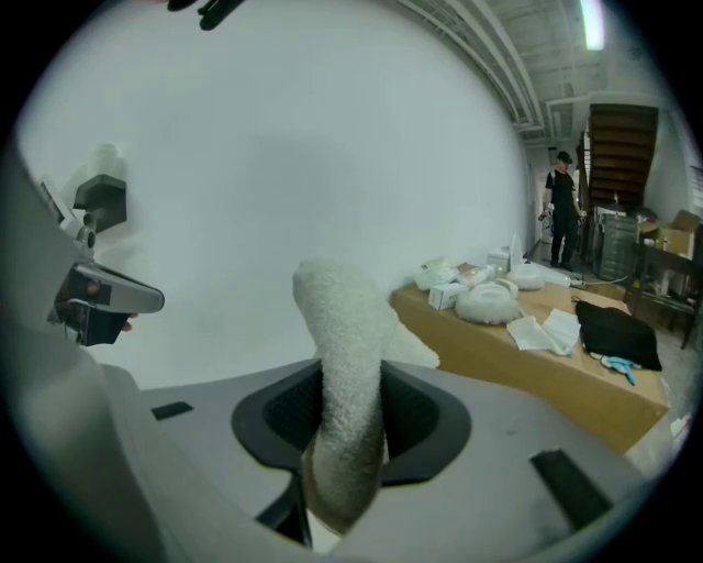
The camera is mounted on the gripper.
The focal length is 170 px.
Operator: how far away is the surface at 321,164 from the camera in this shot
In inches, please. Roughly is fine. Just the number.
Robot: 16
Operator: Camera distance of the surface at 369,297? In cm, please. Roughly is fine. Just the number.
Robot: 11
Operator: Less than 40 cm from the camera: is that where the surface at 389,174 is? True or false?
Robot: False
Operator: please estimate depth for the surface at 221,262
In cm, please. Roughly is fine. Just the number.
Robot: 34
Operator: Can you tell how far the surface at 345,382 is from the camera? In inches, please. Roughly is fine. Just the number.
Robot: 3
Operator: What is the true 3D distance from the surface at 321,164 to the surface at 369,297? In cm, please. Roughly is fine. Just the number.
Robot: 46
